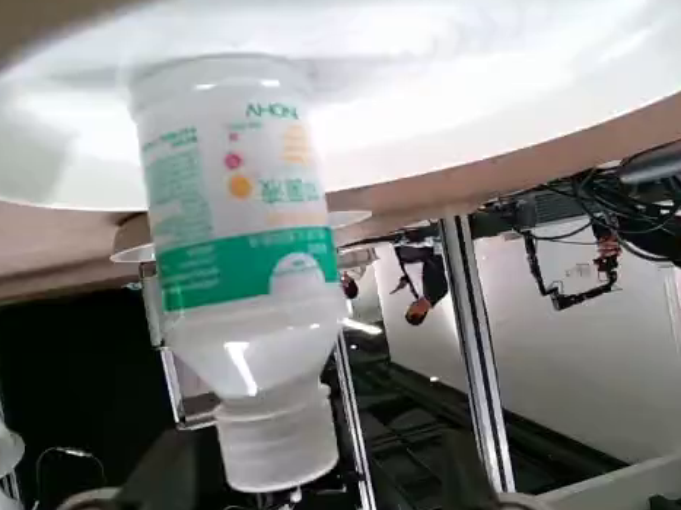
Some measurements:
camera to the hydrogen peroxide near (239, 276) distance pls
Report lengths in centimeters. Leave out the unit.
13.0
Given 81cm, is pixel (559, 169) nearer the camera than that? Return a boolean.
True
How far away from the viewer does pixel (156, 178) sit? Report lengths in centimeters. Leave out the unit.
13.8
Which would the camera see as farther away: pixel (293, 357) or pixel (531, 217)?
pixel (531, 217)
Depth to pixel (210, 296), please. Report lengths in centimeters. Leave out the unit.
13.0
